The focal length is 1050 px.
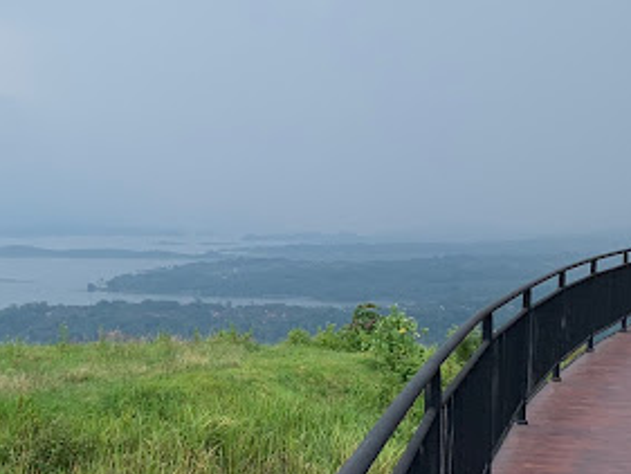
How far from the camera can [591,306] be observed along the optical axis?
14100mm

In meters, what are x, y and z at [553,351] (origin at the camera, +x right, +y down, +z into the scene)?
(2.50, 1.21, 11.54)

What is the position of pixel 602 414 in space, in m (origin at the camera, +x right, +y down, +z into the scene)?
(2.78, 1.73, 10.72)

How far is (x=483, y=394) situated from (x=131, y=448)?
22.3ft

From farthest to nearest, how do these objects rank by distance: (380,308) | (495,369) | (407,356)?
(380,308)
(407,356)
(495,369)

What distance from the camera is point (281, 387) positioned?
16.8 meters

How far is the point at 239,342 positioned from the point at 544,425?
44.2 ft

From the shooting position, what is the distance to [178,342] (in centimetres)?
2207

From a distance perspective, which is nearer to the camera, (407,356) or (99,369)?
(99,369)

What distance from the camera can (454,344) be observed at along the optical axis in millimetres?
5399

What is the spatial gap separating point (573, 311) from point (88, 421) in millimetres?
6114

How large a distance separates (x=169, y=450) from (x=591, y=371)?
5254 mm

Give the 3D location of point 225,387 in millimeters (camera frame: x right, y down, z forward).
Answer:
(-1373, 2267, 15984)

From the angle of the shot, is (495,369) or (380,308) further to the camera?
(380,308)

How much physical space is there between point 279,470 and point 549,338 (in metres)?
3.65

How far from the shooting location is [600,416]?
1061 centimetres

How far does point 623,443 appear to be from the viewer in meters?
9.47

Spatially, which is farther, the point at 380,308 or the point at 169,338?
the point at 380,308

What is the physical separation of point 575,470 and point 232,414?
21.6ft

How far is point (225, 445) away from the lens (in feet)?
42.5

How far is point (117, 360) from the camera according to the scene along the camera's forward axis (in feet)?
62.7

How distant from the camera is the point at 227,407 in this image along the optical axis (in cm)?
1468

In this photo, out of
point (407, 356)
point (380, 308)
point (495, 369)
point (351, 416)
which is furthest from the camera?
point (380, 308)
